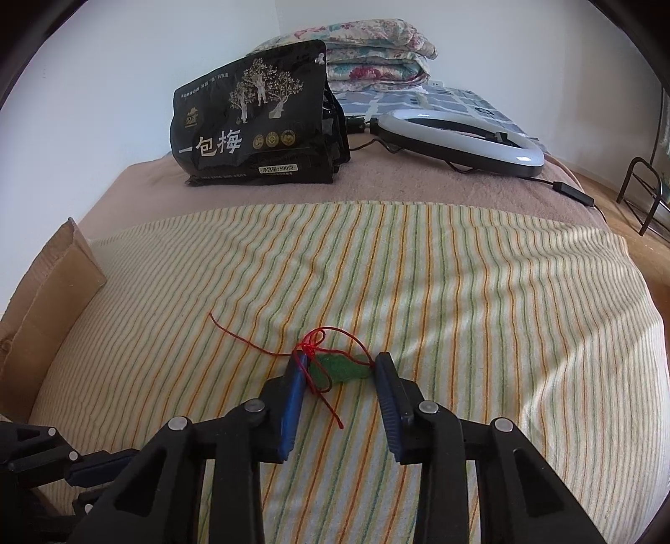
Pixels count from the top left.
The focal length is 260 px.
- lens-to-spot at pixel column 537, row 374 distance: 102 mm
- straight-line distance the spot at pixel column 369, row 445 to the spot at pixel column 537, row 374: 96 mm
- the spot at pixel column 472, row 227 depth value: 175 mm
